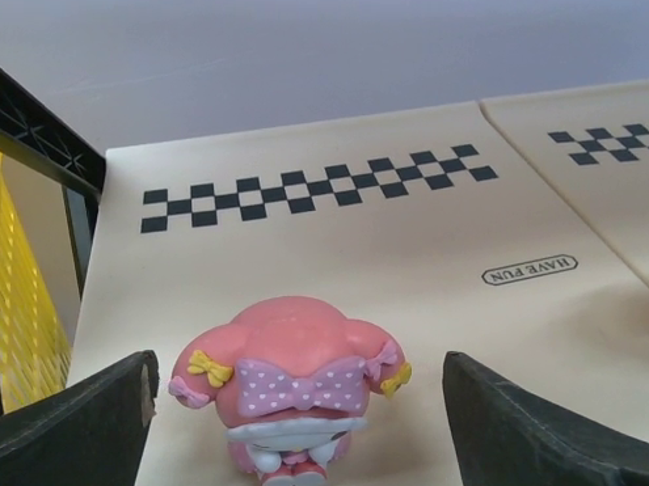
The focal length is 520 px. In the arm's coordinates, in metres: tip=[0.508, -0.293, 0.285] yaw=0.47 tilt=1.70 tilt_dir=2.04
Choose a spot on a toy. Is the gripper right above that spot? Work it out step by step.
Toy: at (289, 372)
Going straight down, the gripper lands at: (298, 365)
Gap right in the picture ~ -0.001 m
Gap up in the picture ~ -0.022 m
Picture right, in the arm's axes = (cos(yaw), sin(yaw)) = (cos(0.47), sin(0.47)) = (0.892, 0.453)
Picture up, in the arm's axes = (-sin(yaw), cos(yaw)) = (-0.453, 0.892)
Move = gap right * picture right + gap up * picture up = -0.001 * (0.892, 0.453) + (-0.022) * (-0.453, 0.892) = (0.009, -0.020) m
Target = tip + move = (0.508, -0.293) + (0.009, -0.020) = (0.517, -0.313) m
Distance to move = sqrt(0.009**2 + (-0.020)**2) = 0.022 m
Lined up (within 0.02 m)? 0.022 >= 0.02, so no
